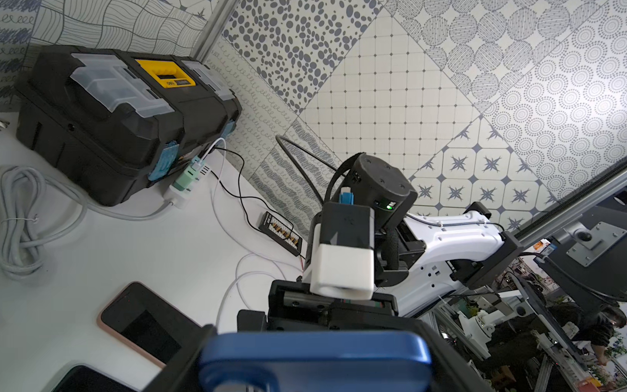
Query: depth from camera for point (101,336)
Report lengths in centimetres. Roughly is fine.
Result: Approx. 36 centimetres.
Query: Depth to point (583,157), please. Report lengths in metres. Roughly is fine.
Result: Approx. 0.65 metres.
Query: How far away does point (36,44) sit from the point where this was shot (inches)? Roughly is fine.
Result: Approx. 18 inches.
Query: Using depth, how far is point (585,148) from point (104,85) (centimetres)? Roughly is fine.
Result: Approx. 104 centimetres.
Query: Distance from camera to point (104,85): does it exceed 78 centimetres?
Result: No.
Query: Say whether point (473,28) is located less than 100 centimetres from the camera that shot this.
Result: Yes.
